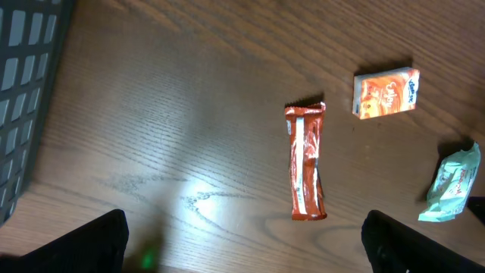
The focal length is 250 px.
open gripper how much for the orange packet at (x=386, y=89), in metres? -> Approximately 0.052 m
